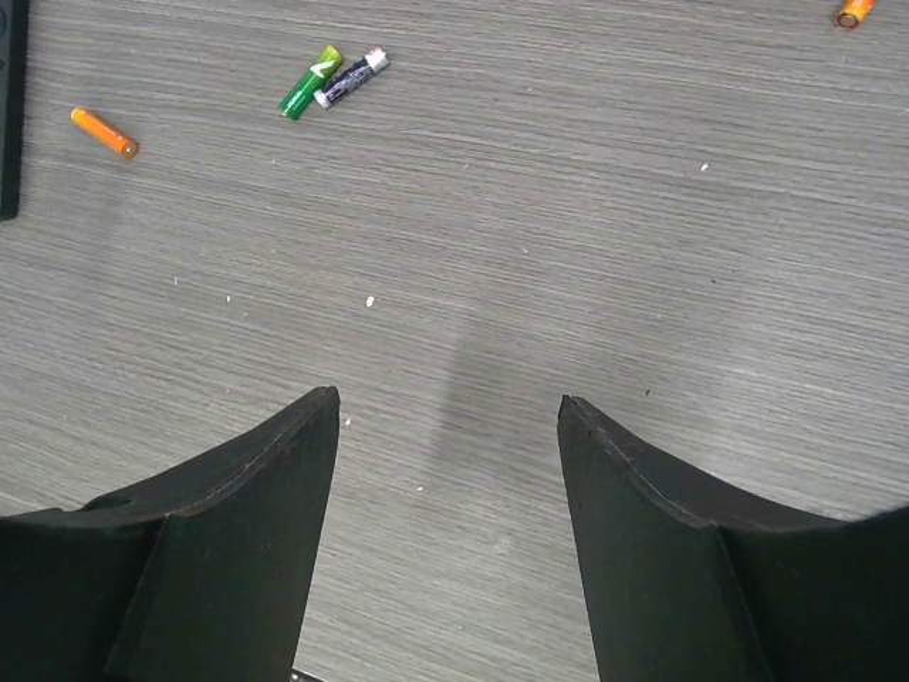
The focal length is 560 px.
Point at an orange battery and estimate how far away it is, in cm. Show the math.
Pixel: (105, 132)
Edge pixels: (71, 110), (135, 152)
Apparent size = √((135 − 71)² + (152 − 110)²) = 77 px
Real size ≈ 4.5 cm
Depth = focal length × real size ÷ apparent size = 560 × 4.5 ÷ 77 = 32.7 cm
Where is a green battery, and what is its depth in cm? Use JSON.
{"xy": [306, 83], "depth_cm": 28.8}
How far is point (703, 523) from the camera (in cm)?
6.7
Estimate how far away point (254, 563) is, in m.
0.09
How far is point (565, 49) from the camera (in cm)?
27.4
